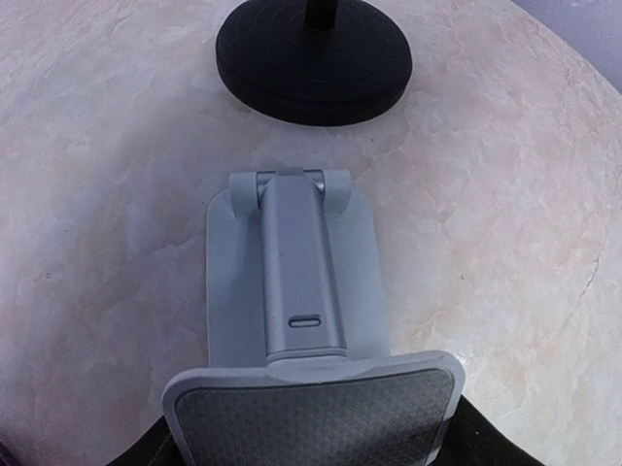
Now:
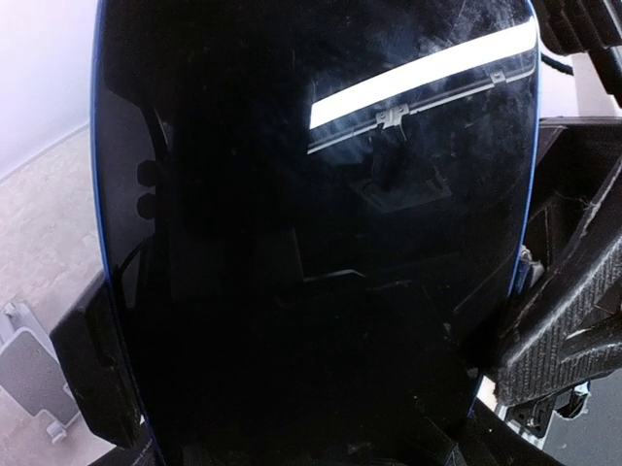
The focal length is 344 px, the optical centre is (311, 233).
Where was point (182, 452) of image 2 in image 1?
on the gripper
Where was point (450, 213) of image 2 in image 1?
moved
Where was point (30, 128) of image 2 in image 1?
out of view
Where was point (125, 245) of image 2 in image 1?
moved
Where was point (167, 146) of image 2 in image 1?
moved
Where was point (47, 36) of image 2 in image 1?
out of view
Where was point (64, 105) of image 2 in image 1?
out of view
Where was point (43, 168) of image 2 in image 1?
out of view
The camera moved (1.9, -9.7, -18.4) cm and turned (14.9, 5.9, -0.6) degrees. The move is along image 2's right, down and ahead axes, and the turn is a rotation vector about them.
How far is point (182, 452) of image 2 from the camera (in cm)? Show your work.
Match in image 1: it moves with the camera, so can't triangulate
Depth: about 6.1 cm
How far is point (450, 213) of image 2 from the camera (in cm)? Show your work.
Match in image 1: it moved, so can't triangulate
Depth: about 5.2 cm
